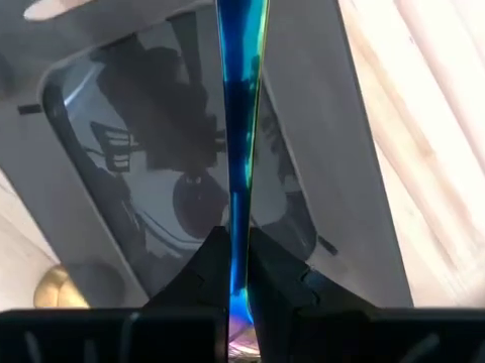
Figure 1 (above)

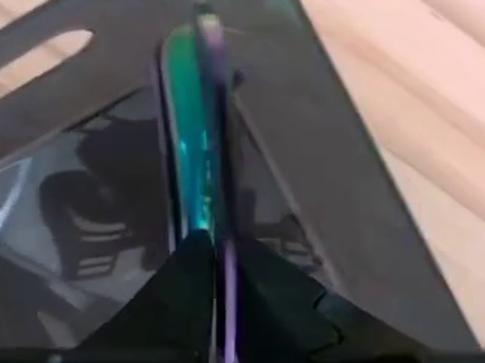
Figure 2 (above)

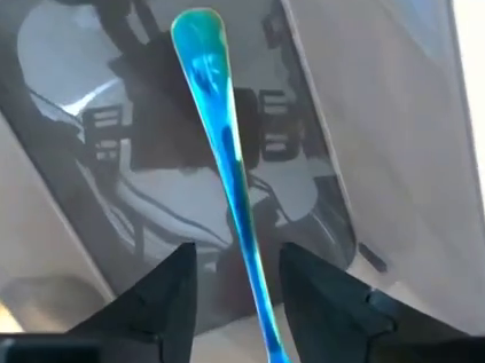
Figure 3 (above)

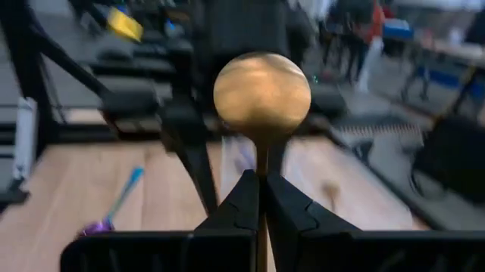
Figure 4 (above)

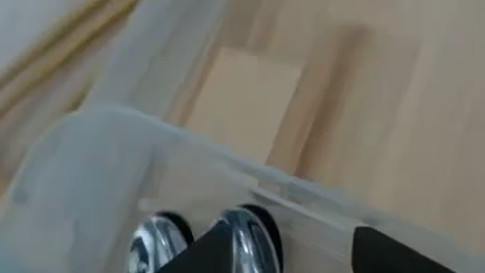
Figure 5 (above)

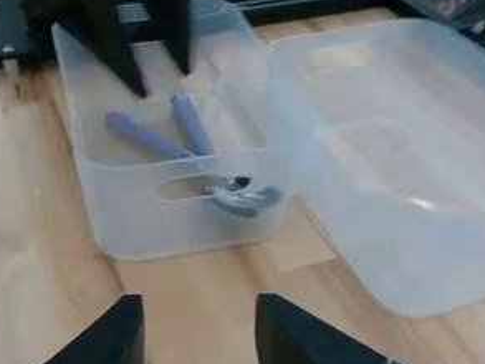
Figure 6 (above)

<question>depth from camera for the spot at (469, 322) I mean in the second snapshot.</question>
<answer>20.1 centimetres, roughly.</answer>
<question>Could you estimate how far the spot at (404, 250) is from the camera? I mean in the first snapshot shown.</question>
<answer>That's 25.6 centimetres.</answer>
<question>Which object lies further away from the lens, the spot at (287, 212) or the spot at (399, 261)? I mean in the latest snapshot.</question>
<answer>The spot at (287, 212), I'd say.</answer>
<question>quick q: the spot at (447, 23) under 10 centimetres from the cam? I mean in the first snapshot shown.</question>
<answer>No.</answer>
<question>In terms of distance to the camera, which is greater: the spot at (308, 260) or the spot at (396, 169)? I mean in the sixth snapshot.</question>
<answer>The spot at (396, 169), it's more distant.</answer>
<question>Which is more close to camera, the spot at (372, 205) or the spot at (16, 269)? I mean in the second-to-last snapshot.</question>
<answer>The spot at (372, 205) is in front.</answer>
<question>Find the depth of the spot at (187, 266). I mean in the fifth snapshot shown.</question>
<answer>8.0 centimetres or so.</answer>
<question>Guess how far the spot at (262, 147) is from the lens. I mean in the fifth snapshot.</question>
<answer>Around 18.7 centimetres.</answer>
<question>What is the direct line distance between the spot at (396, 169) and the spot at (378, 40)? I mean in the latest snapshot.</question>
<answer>I get 12.8 centimetres.</answer>
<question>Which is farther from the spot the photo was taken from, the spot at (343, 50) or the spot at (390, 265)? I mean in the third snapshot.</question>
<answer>It's the spot at (390, 265).</answer>
